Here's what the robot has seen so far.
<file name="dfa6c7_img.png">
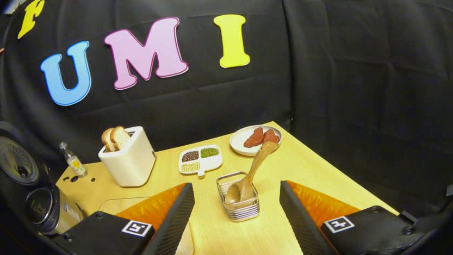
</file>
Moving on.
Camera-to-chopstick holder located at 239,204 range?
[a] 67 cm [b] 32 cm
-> b
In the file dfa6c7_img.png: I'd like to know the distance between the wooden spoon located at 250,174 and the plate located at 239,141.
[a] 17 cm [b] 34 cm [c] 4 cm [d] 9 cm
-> b
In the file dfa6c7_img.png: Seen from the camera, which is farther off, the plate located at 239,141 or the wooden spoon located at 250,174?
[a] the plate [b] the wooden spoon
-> a
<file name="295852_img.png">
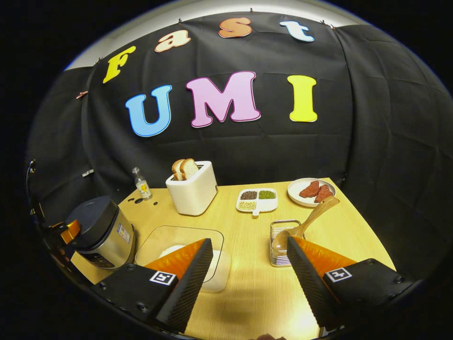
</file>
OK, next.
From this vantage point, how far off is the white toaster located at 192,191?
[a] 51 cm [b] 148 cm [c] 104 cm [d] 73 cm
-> a
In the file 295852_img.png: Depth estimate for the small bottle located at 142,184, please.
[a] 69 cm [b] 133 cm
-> a
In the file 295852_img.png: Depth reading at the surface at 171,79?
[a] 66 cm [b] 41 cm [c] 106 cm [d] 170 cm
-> a
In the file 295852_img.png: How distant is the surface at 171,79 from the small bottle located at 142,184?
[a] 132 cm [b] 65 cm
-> b
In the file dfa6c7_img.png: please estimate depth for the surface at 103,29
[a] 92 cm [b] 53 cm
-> b
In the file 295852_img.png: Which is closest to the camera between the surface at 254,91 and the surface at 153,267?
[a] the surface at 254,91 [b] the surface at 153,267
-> b
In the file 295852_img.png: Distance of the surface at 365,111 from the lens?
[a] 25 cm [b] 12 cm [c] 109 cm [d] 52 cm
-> d
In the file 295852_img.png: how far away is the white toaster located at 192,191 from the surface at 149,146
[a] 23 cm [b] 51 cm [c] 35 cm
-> b
